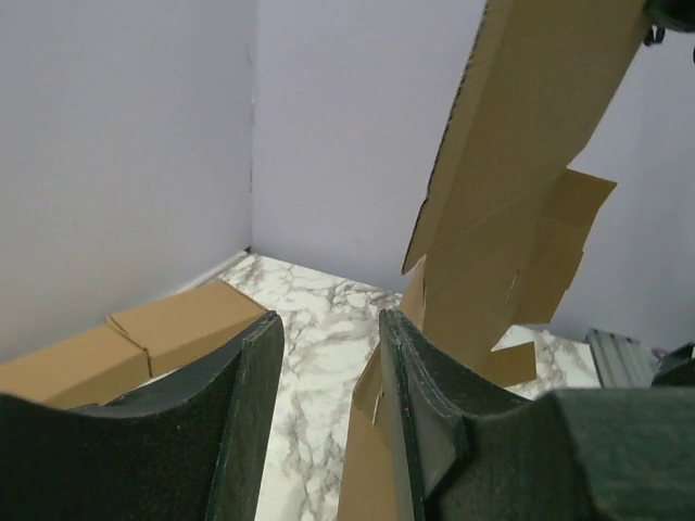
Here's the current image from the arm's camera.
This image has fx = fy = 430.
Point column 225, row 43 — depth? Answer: 75.1 centimetres.
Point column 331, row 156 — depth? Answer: 85.9 centimetres.
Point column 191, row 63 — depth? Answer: 68.6 centimetres.
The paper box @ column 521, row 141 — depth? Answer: 24.5 centimetres.
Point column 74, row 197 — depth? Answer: 54.9 centimetres.
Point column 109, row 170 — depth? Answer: 59.0 centimetres.
